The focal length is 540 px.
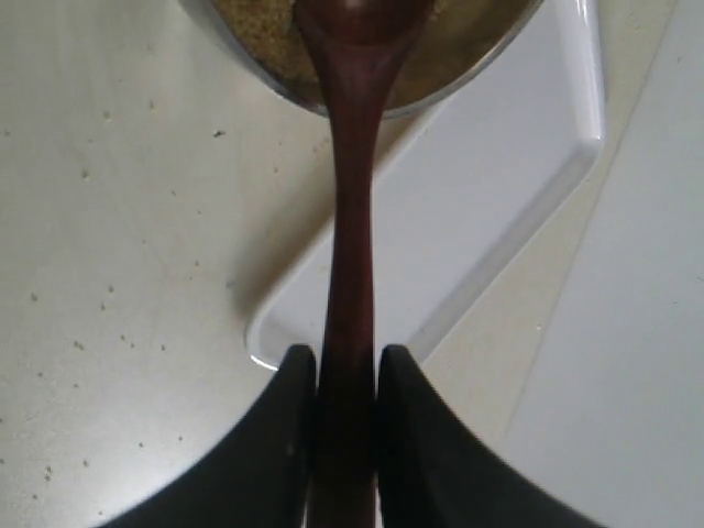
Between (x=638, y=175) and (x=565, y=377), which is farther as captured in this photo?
(x=565, y=377)

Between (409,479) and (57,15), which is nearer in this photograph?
(409,479)

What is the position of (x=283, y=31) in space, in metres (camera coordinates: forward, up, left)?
(0.132, 0.051, 0.016)

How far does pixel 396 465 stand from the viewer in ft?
0.282

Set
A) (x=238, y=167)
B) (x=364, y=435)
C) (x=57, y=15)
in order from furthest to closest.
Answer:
(x=238, y=167), (x=57, y=15), (x=364, y=435)

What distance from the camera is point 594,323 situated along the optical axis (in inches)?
21.12

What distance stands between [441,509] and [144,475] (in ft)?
0.865

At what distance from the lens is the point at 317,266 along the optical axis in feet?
0.908

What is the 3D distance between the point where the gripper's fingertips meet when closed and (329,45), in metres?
0.078

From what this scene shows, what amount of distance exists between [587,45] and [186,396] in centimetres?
29.2

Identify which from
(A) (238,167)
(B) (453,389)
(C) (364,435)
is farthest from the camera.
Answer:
(B) (453,389)

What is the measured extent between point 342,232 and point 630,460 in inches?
22.83

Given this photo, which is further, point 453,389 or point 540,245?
point 453,389

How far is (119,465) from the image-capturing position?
265mm

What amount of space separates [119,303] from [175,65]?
9.5cm

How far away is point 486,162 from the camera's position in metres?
0.327

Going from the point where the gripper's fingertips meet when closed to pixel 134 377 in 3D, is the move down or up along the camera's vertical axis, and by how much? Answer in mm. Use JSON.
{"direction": "down", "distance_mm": 28}

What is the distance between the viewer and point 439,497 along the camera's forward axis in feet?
0.214

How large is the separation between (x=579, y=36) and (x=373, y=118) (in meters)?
0.241

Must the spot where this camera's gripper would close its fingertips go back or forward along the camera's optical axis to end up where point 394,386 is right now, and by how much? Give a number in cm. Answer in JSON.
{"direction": "back", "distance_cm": 2.4}

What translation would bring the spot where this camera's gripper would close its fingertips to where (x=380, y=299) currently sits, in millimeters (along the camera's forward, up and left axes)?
(215, -5, -19)

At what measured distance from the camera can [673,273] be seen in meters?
0.449

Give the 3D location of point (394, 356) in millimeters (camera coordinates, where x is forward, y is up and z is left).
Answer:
(108, -23, -9)

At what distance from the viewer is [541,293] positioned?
51.6 centimetres

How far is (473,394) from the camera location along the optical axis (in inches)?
21.75

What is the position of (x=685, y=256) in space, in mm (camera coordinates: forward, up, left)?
(436, -13, -268)

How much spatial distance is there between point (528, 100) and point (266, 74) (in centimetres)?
23.2
